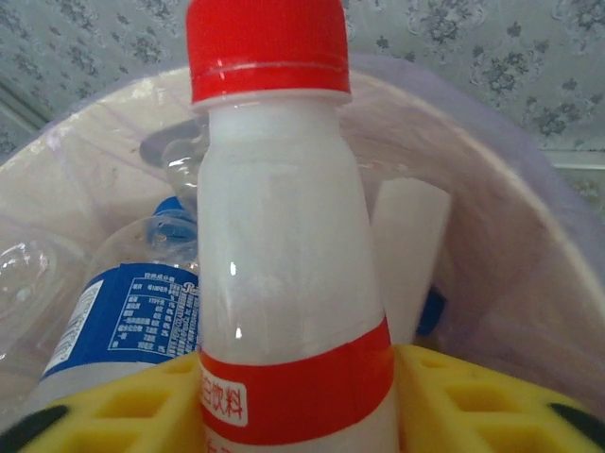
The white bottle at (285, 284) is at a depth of 6.4 centimeters.
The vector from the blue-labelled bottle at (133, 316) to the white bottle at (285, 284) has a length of 8.0 centimeters.
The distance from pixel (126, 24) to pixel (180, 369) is 47.2 centimeters.
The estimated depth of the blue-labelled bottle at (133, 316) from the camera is 12.1 centimeters.
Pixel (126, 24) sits 42.4 centimeters from the camera.
